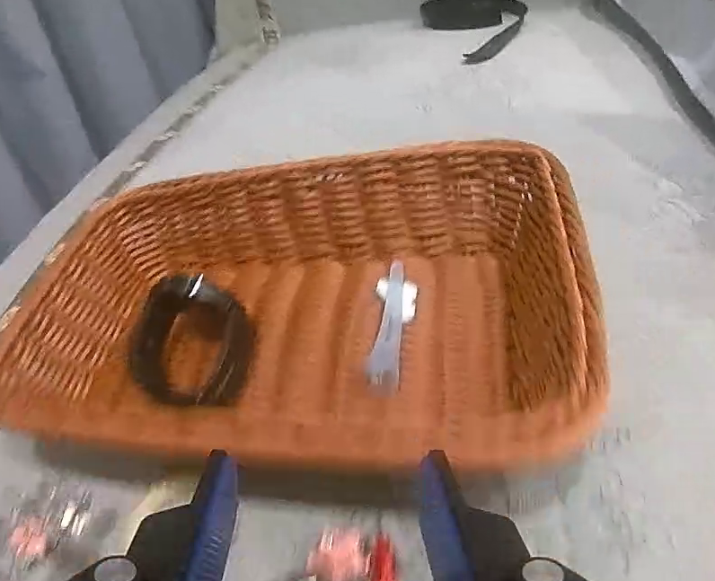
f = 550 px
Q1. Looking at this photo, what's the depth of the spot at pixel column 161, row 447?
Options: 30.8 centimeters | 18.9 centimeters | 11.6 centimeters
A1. 18.9 centimeters

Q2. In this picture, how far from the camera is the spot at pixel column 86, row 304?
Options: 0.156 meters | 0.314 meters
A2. 0.314 meters

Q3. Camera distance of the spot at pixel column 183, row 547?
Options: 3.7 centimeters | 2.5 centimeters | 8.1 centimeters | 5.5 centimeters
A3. 8.1 centimeters

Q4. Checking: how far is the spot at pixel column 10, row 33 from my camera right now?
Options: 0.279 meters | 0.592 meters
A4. 0.592 meters

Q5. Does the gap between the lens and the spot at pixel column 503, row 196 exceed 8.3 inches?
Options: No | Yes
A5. Yes

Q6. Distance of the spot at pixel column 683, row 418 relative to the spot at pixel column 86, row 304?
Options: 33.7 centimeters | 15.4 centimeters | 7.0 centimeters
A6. 33.7 centimeters

